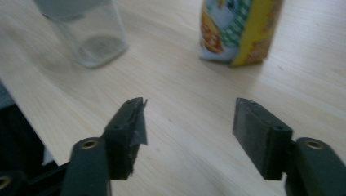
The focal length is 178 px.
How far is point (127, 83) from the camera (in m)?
0.212
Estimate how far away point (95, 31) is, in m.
0.206
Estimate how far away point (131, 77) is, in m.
0.219
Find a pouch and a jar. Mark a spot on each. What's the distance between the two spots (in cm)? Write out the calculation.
Pouch: at (241, 28), depth ~ 16.6 cm
Jar: at (96, 45), depth ~ 21.8 cm
Gap in the image plane ~ 15.8 cm
Depth gap = 21.8 - 16.6 = 5.2 cm
Distance = sqrt(gap in the image plane**2 + depth gap**2) = sqrt(15.8**2 + 5.2**2) = 16.6 cm
